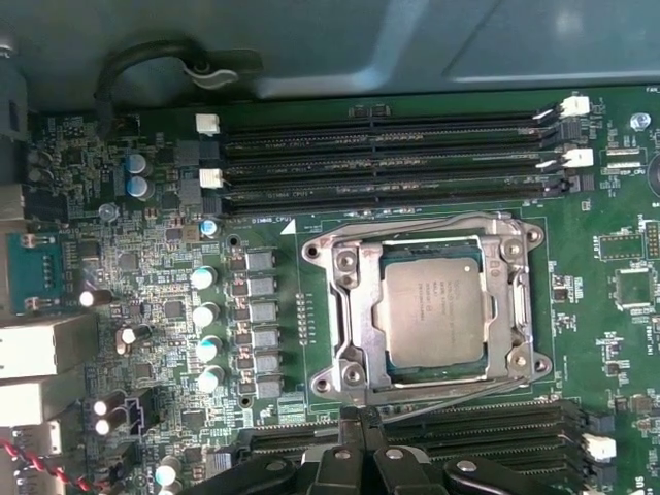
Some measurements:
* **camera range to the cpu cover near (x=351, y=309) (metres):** 0.16
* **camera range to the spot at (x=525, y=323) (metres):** 0.17
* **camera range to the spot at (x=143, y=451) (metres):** 0.17
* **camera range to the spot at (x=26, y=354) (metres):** 0.14
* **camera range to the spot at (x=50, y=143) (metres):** 0.16
